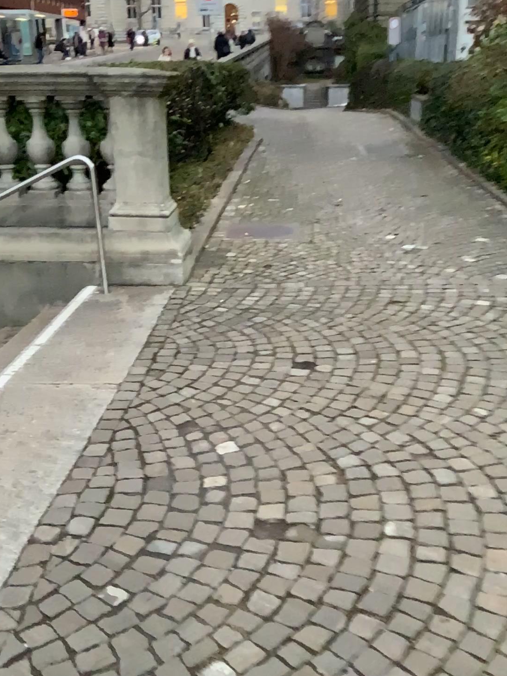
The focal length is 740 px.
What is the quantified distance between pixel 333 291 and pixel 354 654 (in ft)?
10.6

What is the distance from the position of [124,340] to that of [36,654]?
7.82ft

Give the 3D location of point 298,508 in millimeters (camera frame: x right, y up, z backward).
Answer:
(162, -611, -2644)

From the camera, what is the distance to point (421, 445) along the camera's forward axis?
3.04 metres

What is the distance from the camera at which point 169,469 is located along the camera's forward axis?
2936 millimetres

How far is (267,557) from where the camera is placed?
239 centimetres

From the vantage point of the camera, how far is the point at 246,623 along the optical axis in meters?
2.11

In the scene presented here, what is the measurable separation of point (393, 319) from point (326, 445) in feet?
5.30

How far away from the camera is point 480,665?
1903 mm

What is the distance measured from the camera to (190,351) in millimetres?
4099

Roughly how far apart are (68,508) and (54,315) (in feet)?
7.38

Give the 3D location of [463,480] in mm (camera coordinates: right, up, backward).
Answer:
(791, -538, -2768)

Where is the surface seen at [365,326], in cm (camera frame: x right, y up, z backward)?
(67, 7, -439)

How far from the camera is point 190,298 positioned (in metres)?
4.92

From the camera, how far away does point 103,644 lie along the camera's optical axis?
6.73 feet

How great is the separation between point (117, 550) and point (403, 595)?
94 cm

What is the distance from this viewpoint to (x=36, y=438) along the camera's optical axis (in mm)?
3173

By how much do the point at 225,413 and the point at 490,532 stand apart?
1.35m
